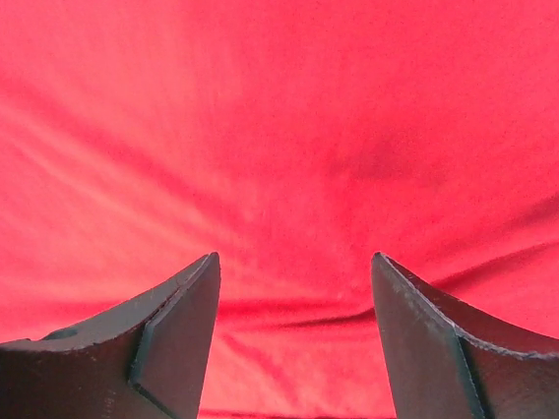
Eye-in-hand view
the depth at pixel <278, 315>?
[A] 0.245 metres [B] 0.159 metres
[A] 0.245 metres
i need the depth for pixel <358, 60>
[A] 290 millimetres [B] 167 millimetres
[B] 167 millimetres
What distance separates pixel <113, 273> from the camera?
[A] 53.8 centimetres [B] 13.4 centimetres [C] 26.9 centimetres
[C] 26.9 centimetres
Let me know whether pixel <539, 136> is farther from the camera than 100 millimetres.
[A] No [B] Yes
[B] Yes
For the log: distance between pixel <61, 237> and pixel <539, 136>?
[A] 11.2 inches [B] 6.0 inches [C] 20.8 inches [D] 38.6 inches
[A] 11.2 inches
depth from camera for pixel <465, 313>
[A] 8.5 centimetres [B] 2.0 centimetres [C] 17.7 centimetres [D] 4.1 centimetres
[A] 8.5 centimetres
